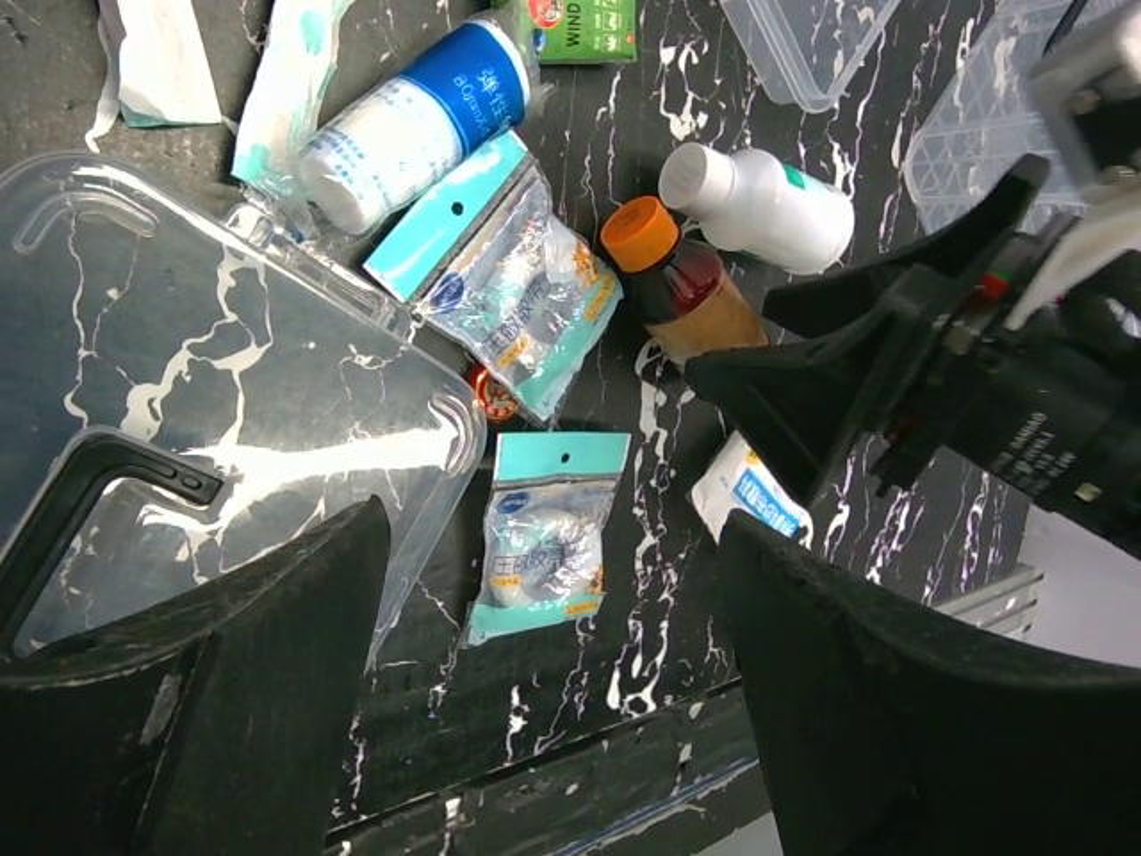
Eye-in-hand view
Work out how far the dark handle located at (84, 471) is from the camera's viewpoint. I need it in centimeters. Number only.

19.4

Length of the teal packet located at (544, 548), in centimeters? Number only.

8.9

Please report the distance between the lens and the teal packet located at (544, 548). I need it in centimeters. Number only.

30.7

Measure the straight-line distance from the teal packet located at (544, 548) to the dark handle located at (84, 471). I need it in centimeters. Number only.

17.4

